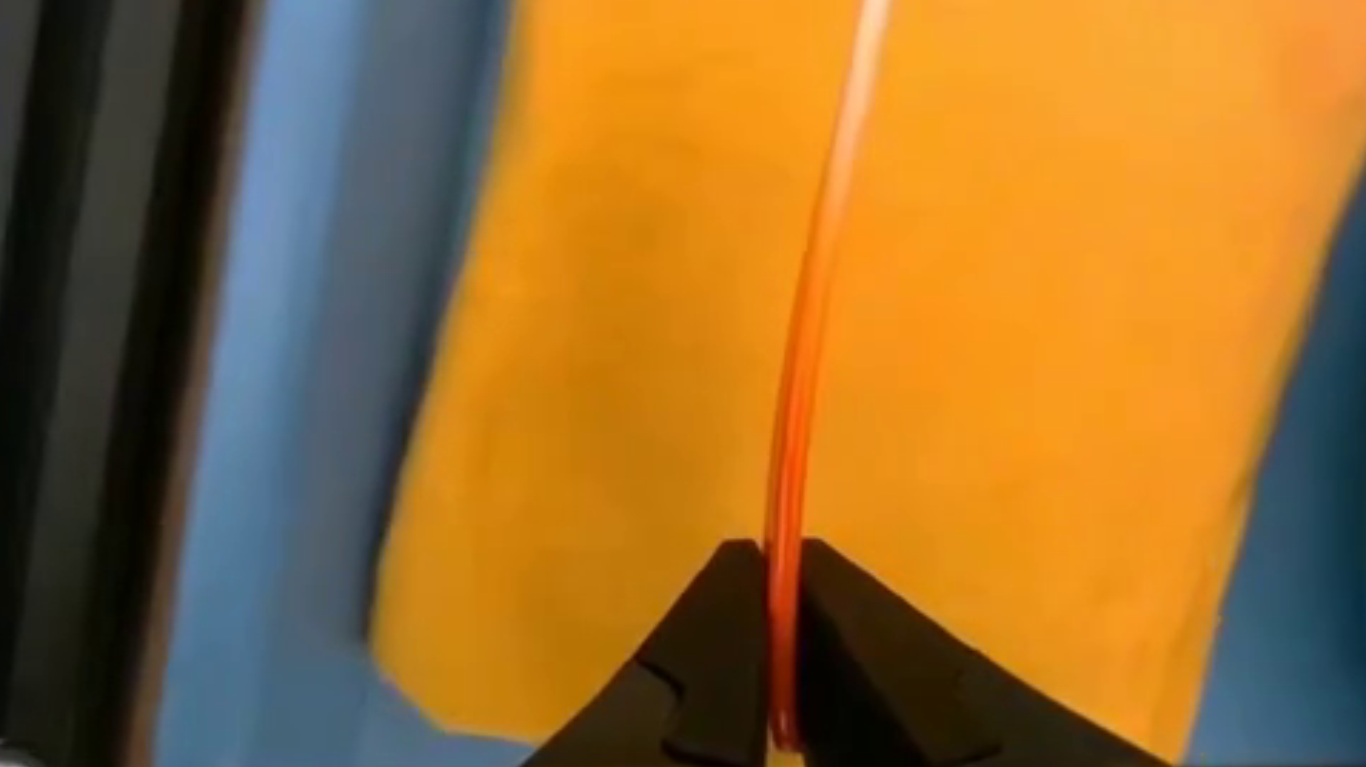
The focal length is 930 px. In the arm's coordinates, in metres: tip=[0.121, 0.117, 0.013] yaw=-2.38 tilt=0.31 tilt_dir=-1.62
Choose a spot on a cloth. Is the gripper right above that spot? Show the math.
Cloth: pixel (1013, 315)
Where the gripper would land: (747, 555)
Offset right in the picture ≈ 0.034 m
Offset up in the picture ≈ 0.030 m
Picture right, in the arm's axes = (cos(yaw), sin(yaw)) = (cos(-2.38), sin(-2.38)) = (-0.724, -0.690)
Picture up, in the arm's axes = (-sin(yaw), cos(yaw)) = (0.690, -0.724)
Move = offset right × picture right + offset up × picture up = 0.034 × (-0.724, -0.690) + 0.030 × (0.690, -0.724) = (-0.004, -0.045) m
New position = tip + move = (0.121, 0.117) + (-0.004, -0.045) = (0.117, 0.072) m
Distance to move = √((-0.004)² + (-0.045)²) = 0.045 m
Lined up (within 0.02 m)? 0.045 ≥ 0.02, so no
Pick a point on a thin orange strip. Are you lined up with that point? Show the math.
Thin orange strip: pixel (828, 260)
Where the gripper would land: (747, 555)
Offset right in the picture ≈ 0.010 m
Offset up in the picture ≈ 0.036 m
Picture right, in the arm's axes = (cos(yaw), sin(yaw)) = (cos(-2.38), sin(-2.38)) = (-0.724, -0.690)
Picture up, in the arm's axes = (-sin(yaw), cos(yaw)) = (0.690, -0.724)
Move = offset right × picture right + offset up × picture up = 0.010 × (-0.724, -0.690) + 0.036 × (0.690, -0.724) = (0.018, -0.033) m
New position = tip + move = (0.121, 0.117) + (0.018, -0.033) = (0.139, 0.084) m
Distance to move = √(0.018² + (-0.033)²) = 0.038 m
Lined up (within 0.02 m)? 0.038 ≥ 0.02, so no
